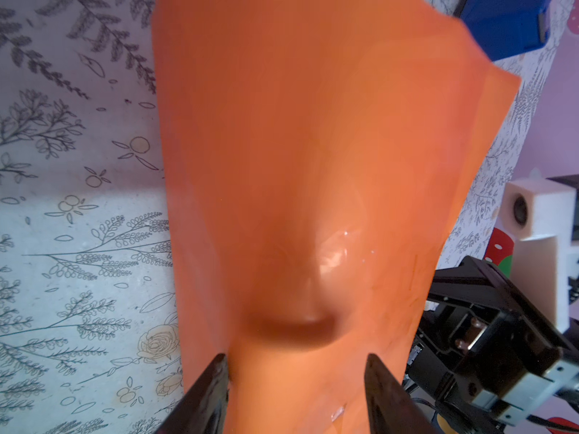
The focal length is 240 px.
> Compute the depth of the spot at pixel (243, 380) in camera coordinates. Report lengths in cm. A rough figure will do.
Maybe 9 cm.
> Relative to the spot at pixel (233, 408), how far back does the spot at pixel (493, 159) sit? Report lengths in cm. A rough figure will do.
My estimate is 30 cm.
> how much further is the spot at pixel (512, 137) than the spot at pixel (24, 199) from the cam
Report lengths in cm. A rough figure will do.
Around 29 cm, I think.
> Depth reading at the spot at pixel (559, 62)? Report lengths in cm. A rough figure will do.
About 42 cm.
